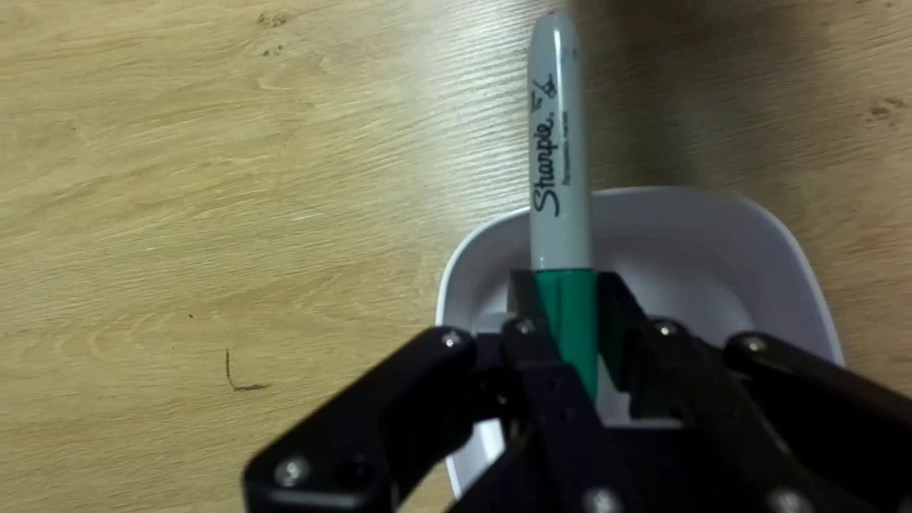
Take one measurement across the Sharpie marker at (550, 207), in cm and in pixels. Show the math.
Physical size ≈ 1.9 cm
Edges: (530, 209), (589, 205)
Size in the image = √((589 - 530)² + (209 - 205)²) = 59 px
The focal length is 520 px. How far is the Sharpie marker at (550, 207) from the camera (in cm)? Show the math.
Distance = focal length × physical size / size in the image = 520 × 1.9 / 59 = 16.7 cm
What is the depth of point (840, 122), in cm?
29.8
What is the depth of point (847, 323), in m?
0.277
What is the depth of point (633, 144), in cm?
31.9
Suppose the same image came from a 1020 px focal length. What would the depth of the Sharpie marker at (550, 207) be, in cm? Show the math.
Distance = focal length × physical size / size in the image = 1020 × 1.9 / 59 = 32.8 cm
